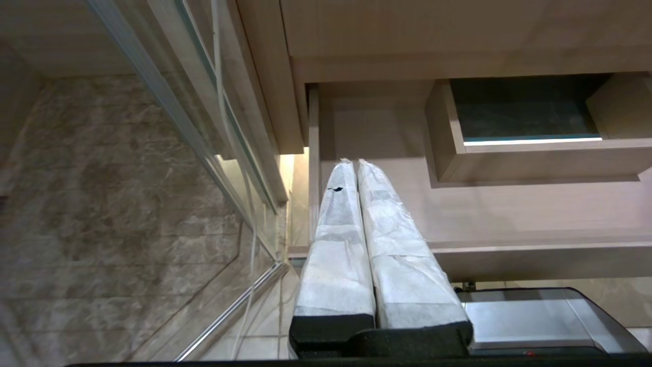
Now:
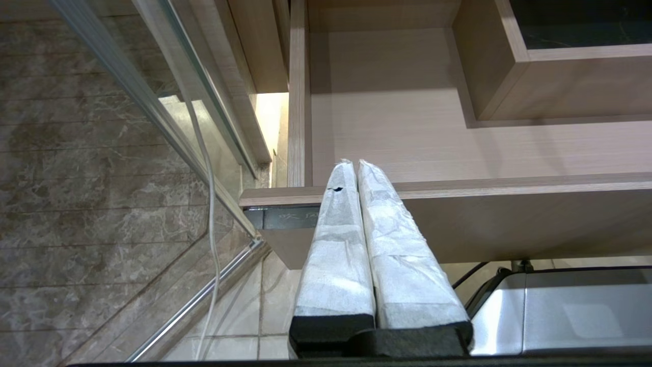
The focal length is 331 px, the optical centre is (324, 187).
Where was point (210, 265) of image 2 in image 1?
[242, 282]
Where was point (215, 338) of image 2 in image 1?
[245, 337]
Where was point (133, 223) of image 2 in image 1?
[180, 248]
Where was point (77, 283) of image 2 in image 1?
[140, 294]
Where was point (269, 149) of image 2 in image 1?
[286, 189]
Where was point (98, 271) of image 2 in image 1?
[155, 285]
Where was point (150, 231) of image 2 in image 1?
[194, 254]
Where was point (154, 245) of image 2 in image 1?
[197, 265]
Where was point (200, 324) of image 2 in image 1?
[234, 327]
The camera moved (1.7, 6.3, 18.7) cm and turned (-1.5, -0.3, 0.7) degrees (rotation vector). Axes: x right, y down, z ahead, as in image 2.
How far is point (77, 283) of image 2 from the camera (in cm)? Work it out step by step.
In image 1: (140, 294)
Lens distortion: small
Corrected for the turn = (140, 294) rotated by (1.5, 0.3, -0.7) degrees = (145, 286)
Shift in x = 145 − 77 = 68 px
Pixels from centre = 145 − 324 = -179 px
Depth = (focal length × move right − pixels from centre × move ahead) / shift = (331 × 1.7 − (-179) × 18.7) / 68 = (562.7 − (-3347.3)) / 68 = 3910 / 68 = 57.5 cm
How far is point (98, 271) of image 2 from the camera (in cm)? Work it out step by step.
In image 1: (155, 285)
Lens distortion: small
Corrected for the turn = (155, 285) rotated by (1.5, 0.3, -0.7) degrees = (160, 277)
Shift in x = 160 − 98 = 62 px
Pixels from centre = 160 − 324 = -164 px
Depth = (focal length × move right − pixels from centre × move ahead) / shift = (331 × 1.7 − (-164) × 18.7) / 62 = (562.7 − (-3066.8)) / 62 = 3629.5 / 62 = 58.5 cm
